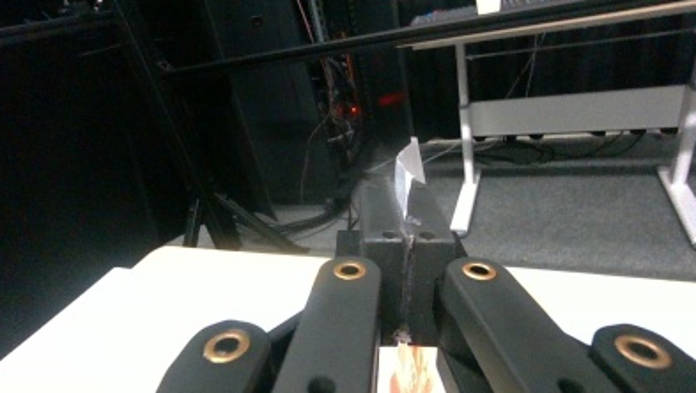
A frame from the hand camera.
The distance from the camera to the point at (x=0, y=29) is 974 millimetres.
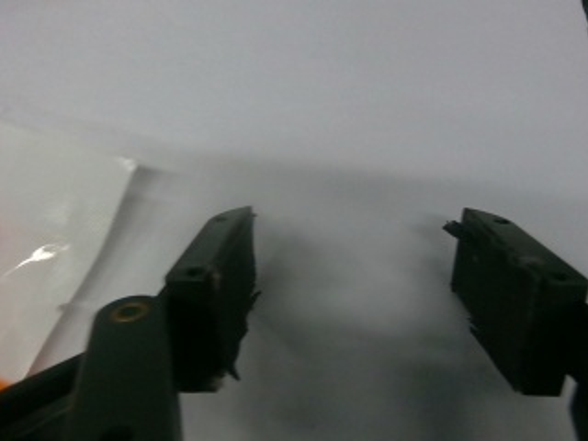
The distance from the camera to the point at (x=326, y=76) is 146 millimetres.
